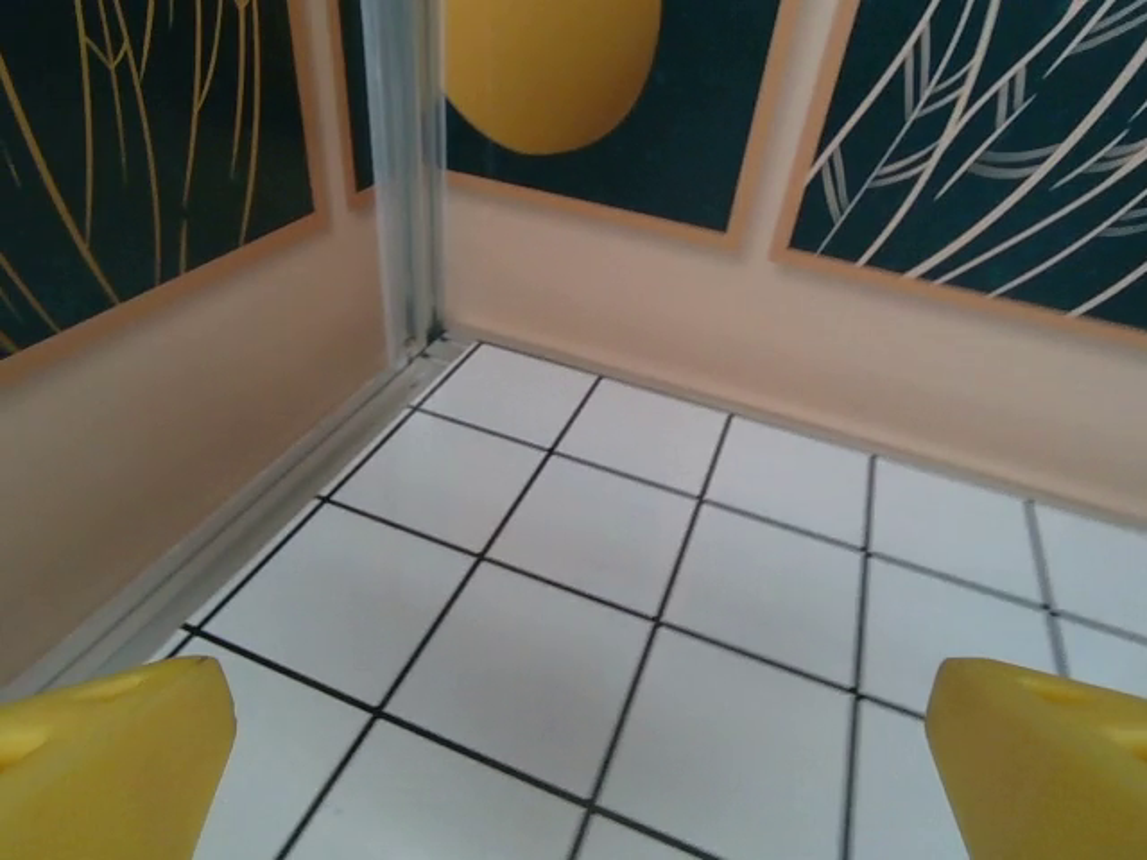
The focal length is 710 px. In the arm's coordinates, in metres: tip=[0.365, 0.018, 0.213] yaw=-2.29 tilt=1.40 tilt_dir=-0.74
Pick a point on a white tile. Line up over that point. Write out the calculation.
White tile: at (730, 751)
Spot straight below the gripper: below the picture
Offset right in the picture ≈ 0.089 m
Offset up in the picture ≈ 0.112 m
Picture right, in the arm's axes = (cos(yaw), sin(yaw)) = (cos(-2.29), sin(-2.29)) = (-0.659, -0.752)
Picture up, in the arm's axes = (-sin(yaw), cos(yaw)) = (0.752, -0.659)
Move = offset right × picture right + offset up × picture up = 0.089 × (-0.659, -0.752) + 0.112 × (0.752, -0.659) = (0.026, -0.141) m
Target = tip + move = (0.365, 0.018) + (0.026, -0.141) = (0.391, -0.123) m
Length of the move = √(0.026² + (-0.141)²) = 0.143 m
Lined up to begin with (within 0.02 m)? 0.143 ≥ 0.02, so no
